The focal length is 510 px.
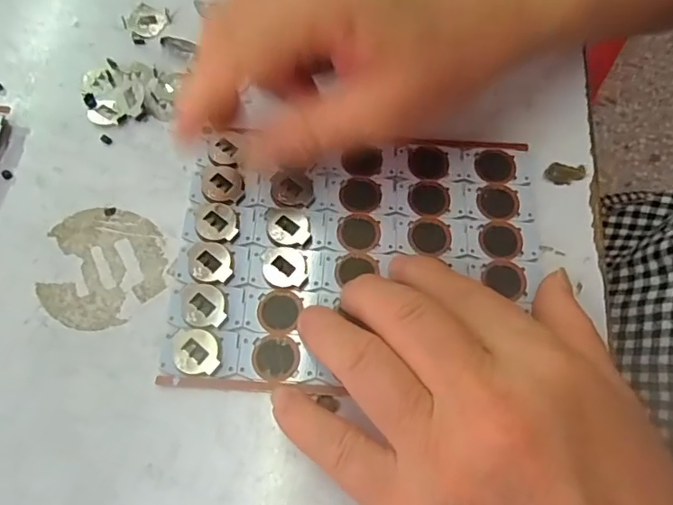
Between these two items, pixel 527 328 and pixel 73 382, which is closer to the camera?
pixel 527 328

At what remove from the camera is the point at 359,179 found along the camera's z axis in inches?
8.92

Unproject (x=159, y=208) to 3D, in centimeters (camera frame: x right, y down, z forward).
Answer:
(-7.7, -1.9, 22.2)

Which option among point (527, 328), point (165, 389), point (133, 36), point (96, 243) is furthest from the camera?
point (133, 36)

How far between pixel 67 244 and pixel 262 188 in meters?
0.085

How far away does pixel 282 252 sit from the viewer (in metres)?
0.209

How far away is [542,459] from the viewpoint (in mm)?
128

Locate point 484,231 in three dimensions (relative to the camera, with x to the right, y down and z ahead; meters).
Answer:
(0.064, -0.009, 0.219)

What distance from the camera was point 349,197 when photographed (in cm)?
22.3

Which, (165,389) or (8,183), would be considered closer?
(165,389)

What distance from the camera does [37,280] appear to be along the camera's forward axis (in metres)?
0.208

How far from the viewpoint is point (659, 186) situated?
111.1 cm

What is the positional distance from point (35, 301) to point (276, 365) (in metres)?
0.101

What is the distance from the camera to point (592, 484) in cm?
12.9

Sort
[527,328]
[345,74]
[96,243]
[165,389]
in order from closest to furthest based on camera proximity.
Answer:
[527,328], [345,74], [165,389], [96,243]

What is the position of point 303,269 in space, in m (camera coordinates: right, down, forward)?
(-0.013, 0.007, 0.207)

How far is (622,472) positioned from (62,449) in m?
0.182

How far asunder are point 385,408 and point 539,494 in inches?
1.77

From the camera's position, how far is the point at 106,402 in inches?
7.52

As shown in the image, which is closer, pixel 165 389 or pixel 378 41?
pixel 378 41

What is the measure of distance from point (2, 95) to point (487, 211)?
0.760 feet

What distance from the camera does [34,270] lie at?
8.24 inches

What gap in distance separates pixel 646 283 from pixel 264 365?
0.181 m
